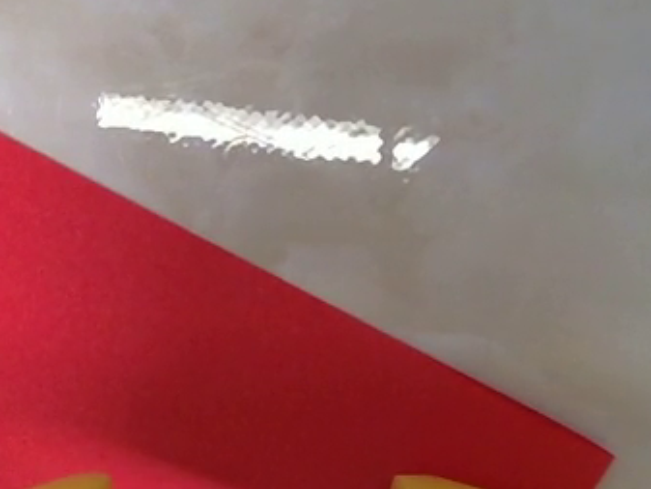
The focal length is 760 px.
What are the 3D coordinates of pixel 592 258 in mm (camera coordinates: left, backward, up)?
(-28, -84, -1)

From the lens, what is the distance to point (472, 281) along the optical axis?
0.286 ft

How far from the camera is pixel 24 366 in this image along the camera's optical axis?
103mm

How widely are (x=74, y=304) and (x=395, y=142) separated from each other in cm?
4.8

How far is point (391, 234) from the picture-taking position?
3.47 inches

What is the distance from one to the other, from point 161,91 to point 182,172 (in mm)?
10

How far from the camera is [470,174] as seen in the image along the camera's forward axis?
85mm

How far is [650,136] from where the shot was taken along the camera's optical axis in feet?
0.262

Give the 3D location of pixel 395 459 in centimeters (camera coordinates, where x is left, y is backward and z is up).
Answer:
(-0.8, -9.2, -2.5)

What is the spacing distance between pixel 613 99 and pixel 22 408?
0.085 m

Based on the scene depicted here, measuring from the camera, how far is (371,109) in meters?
0.086

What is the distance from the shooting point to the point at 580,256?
0.275 ft

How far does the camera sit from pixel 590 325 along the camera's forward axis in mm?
85

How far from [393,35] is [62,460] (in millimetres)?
73

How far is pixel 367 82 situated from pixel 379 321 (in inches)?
1.09

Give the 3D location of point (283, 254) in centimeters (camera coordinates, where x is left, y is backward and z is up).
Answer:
(0.5, -9.2, -0.1)

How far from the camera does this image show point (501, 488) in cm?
9.0

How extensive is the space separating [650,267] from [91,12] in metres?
0.071
